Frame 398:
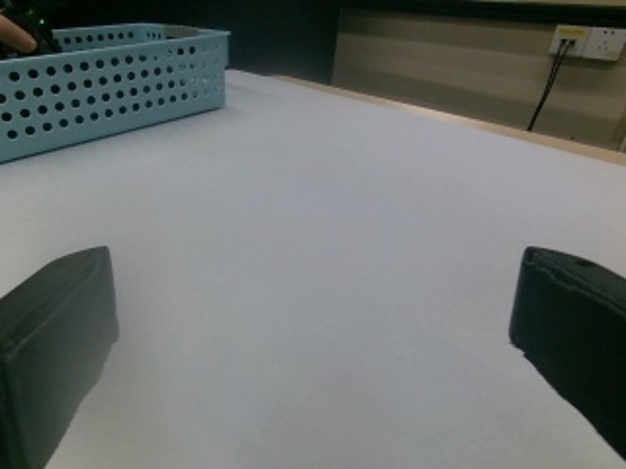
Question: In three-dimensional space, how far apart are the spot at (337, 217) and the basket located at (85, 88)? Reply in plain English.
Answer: About 10.6 inches.

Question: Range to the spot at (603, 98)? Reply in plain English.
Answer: Maybe 50.2 inches.

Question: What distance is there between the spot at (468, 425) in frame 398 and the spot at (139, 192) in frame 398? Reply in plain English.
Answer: ~10.6 inches

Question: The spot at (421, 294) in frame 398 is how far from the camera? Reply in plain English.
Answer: Approximately 9.2 inches.

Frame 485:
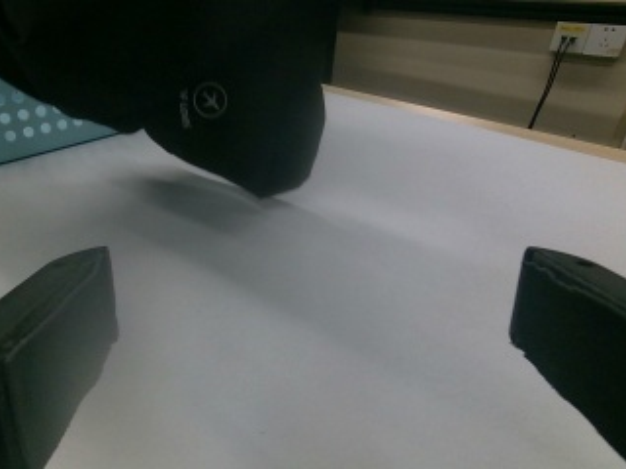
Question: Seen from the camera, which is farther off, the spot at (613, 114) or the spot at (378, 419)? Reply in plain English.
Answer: It would be the spot at (613, 114).

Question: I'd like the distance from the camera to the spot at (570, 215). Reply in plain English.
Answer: Its depth is about 12.1 inches.

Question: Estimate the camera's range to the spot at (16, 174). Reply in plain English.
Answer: The camera is 13.4 inches from the spot at (16, 174).

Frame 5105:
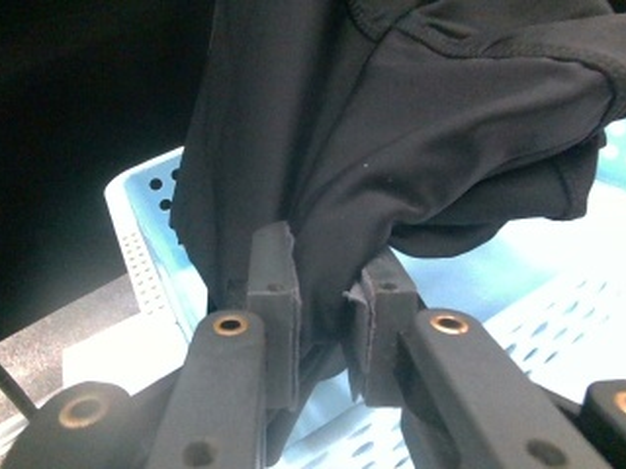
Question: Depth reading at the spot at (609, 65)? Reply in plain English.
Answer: Roughly 3.6 inches from the viewpoint.

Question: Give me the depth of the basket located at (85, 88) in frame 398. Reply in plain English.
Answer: Somewhere near 14.8 inches.

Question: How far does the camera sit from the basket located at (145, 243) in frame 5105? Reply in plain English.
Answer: 7.8 inches from the camera.

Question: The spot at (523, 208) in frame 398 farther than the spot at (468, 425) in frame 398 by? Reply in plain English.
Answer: Around 5.9 inches deeper.

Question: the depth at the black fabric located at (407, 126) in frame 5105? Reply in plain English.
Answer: I'd say 4.0 inches.

